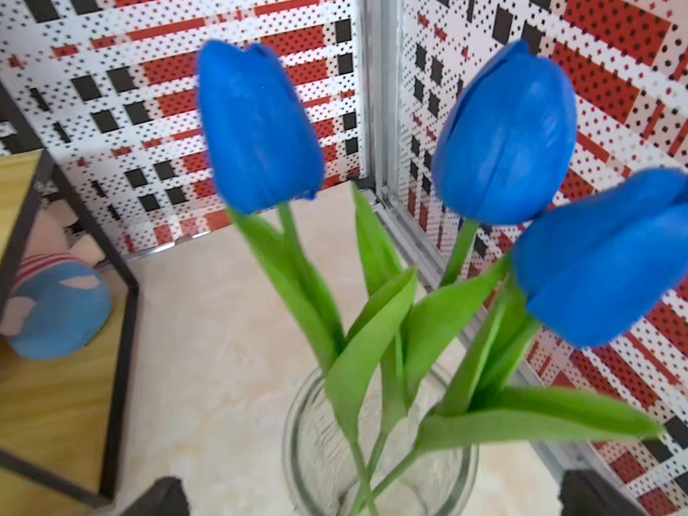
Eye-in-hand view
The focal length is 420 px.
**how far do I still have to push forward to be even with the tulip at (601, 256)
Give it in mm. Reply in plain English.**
Around 18 mm forward.

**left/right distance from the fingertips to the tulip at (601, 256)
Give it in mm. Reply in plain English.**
Just about 48 mm to the right.

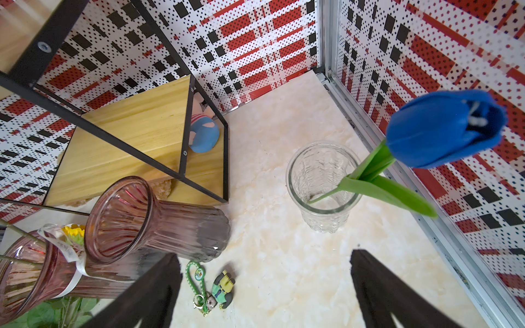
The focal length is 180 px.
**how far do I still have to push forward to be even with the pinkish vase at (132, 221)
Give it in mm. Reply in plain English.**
Around 135 mm forward.

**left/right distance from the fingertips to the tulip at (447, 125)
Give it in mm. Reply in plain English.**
Just about 74 mm to the right.

